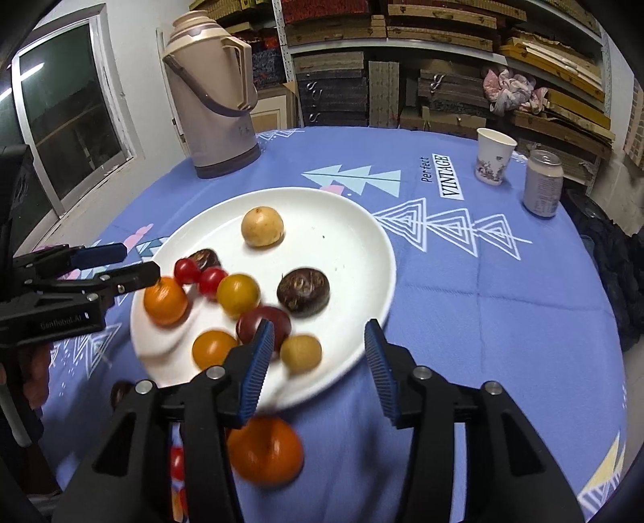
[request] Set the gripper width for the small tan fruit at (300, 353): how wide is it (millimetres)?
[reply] about 28 millimetres
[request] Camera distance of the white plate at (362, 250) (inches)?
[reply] about 9.2 inches
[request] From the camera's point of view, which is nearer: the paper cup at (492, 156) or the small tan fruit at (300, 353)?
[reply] the small tan fruit
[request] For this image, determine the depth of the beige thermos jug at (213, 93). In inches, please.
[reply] about 13.7 inches
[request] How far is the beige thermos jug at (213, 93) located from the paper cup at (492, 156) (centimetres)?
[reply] about 49.8 centimetres
